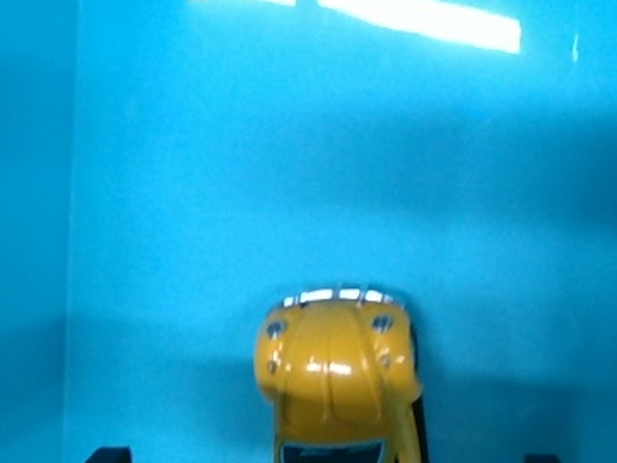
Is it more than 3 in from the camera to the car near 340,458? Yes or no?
Yes
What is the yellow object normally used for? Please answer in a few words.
Children's play or display
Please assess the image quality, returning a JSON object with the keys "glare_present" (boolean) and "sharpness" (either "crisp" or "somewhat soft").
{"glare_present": true, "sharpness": "somewhat soft"}
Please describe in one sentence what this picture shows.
The picture shows a yellow toy car, partly cut off by the bottom edge of the frame, resting on a glossy blue surface with a raised side at the left.
